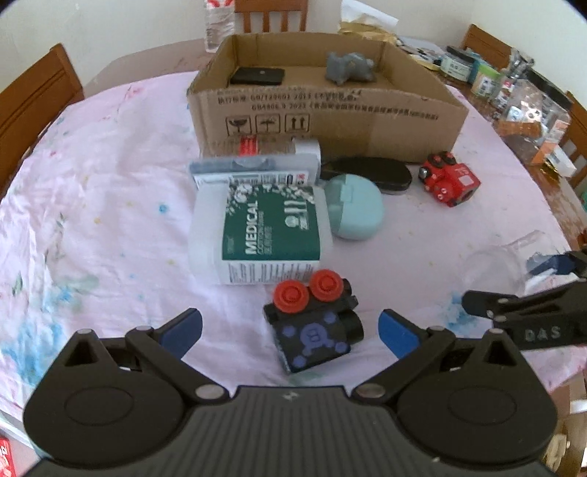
Let me know the depth of point column 276, row 106.
A: 19 cm
B: 30 cm
Answer:
A
Need the closer of point column 214, row 167 and point column 189, row 188 to the camera.
A: point column 214, row 167
B: point column 189, row 188
Answer:
A
Distance between point column 189, row 188 and point column 214, row 167 please
A: 3 cm
B: 7 cm
C: 2 cm
Answer:
B
When you look at this picture and think about how far things are from the camera, which would you say is nearer, point column 445, row 83 or point column 153, row 290?
A: point column 445, row 83
B: point column 153, row 290
Answer:
B
Tell me if point column 392, row 241 is farther away than point column 324, row 453.
A: No
B: Yes
Answer:
B
How far apart, point to point, are point column 392, row 241 and point column 276, row 106?
A: 14 cm
B: 128 cm
C: 61 cm
D: 29 cm
Answer:
A
